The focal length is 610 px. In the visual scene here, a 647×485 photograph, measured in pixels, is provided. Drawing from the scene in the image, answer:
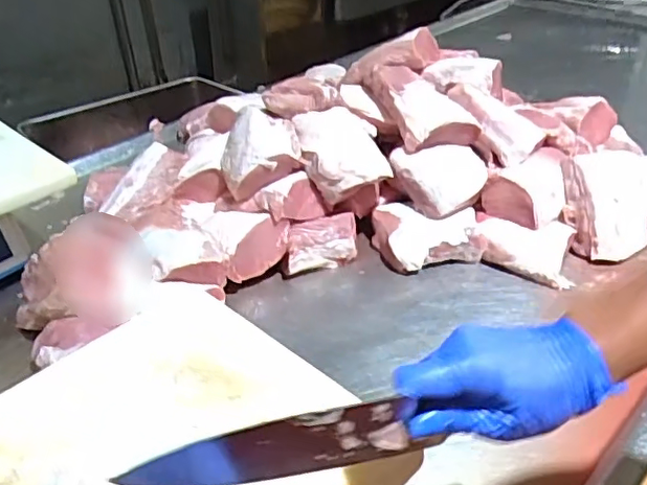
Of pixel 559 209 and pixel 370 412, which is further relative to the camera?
pixel 559 209

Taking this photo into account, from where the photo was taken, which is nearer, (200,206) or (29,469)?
(29,469)

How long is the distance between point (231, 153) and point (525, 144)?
1.544ft

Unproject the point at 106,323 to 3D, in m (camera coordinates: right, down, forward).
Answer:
(-0.283, 0.106, 0.792)

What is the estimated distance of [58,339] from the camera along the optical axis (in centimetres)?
77.2

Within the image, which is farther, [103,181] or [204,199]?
[103,181]

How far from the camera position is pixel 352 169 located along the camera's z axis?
0.911 meters

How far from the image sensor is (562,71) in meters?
1.556

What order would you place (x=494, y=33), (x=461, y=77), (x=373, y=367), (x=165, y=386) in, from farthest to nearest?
(x=494, y=33) → (x=461, y=77) → (x=373, y=367) → (x=165, y=386)

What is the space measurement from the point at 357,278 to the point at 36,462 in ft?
1.807

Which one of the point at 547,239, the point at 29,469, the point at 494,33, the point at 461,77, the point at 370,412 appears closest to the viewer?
the point at 370,412

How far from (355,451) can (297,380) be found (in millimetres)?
168

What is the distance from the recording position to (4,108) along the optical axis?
2.369m

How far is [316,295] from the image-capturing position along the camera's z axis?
925mm

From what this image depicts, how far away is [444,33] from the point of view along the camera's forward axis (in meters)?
2.074

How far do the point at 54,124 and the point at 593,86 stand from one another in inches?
64.99

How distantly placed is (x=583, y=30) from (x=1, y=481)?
2.435 meters

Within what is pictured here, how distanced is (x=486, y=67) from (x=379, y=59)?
0.195 meters

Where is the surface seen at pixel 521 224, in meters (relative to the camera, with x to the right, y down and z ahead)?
(0.309, -0.029, 0.947)

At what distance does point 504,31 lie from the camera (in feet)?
6.800

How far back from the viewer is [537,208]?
948mm

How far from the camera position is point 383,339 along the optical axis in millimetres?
810

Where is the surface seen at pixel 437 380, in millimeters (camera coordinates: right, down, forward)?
(69, 84, 367)
